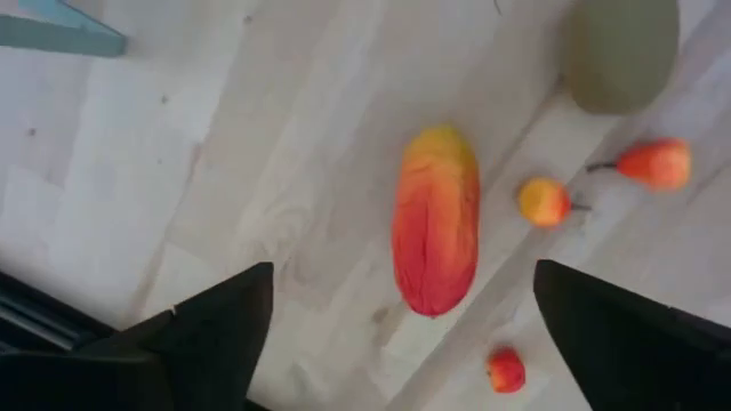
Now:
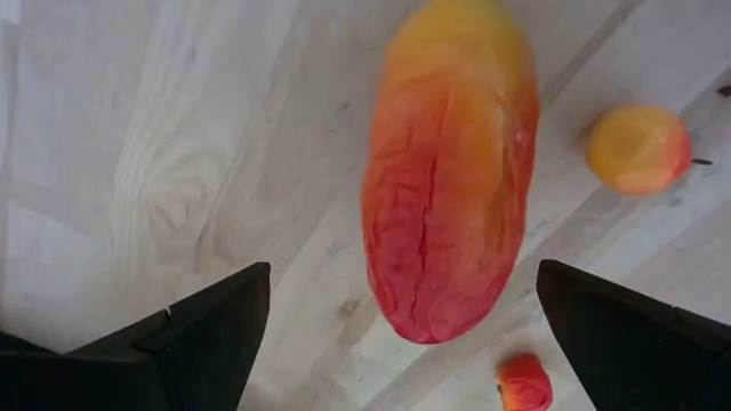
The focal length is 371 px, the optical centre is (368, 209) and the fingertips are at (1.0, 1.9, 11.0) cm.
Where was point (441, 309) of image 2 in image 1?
[436, 291]
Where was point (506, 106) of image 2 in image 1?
[460, 179]
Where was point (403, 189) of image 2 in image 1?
[412, 223]
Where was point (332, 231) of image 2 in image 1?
[370, 260]
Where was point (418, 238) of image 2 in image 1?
[421, 249]
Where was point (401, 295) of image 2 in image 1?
[414, 282]
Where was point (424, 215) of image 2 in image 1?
[423, 236]
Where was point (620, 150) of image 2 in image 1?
[532, 202]
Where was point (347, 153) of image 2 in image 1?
[379, 208]
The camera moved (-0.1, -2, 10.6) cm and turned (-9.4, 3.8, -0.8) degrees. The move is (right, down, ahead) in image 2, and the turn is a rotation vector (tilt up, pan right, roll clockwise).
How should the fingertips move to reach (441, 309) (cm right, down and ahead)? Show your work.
Same point in image 1: (436, 291)
Lens distortion: small
Without the rotation = (436, 291) rotated by (9.4, -3.8, 0.8) degrees = (409, 229)
Shift in y = 229 − 309 = -80 px
Pixels from centre = 229 − 209 = 20 px
Depth = (focal length × move down − pixels from centre × move ahead) / shift = (371 × (-2) − 20 × 10.6) / (-80) = (-742 − 212) / (-80) = -954 / (-80) = 11.9 cm
Right of the camera = (x − centre x) × depth / focal length = (441 − 368) × 11.9 / 371 = 2.3 cm
Down from the camera = (y − centre y) × depth / focal length = (309 − 209) × 11.9 / 371 = 3.2 cm
From the fingertips = (right, down, depth) − fingertips = (2.3, 3.2, 11.9) − (1.0, 1.9, 11.0) = (1.3, 1.3, 0.9) cm
If I closed now, would that point be between the fingertips? maybe
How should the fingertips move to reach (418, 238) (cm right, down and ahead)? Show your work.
Same point in image 1: (421, 249)
Lens distortion: small
Without the rotation = (421, 249) rotated by (9.4, -3.8, 0.8) degrees = (396, 188)
Shift in y = 188 − 238 = -50 px
Pixels from centre = 188 − 209 = -21 px
Depth = (focal length × move down − pixels from centre × move ahead) / shift = (371 × (-2) − (-21) × 10.6) / (-50) = (-742 − (-222.6)) / (-50) = -519.4 / (-50) = 10.4 cm
Right of the camera = (x − centre x) × depth / focal length = (418 − 368) × 10.4 / 371 = 1.4 cm
Down from the camera = (y − centre y) × depth / focal length = (238 − 209) × 10.4 / 371 = 0.8 cm
From the fingertips = (right, down, depth) − fingertips = (1.4, 0.8, 10.4) − (1.0, 1.9, 11.0) = (0.4, -1.1, -0.6) cm
If I closed now, would that point be between the fingertips? maybe
